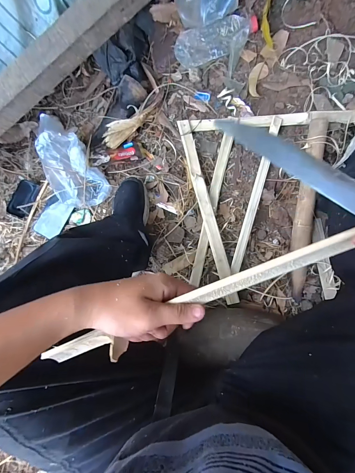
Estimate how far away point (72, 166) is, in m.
0.646
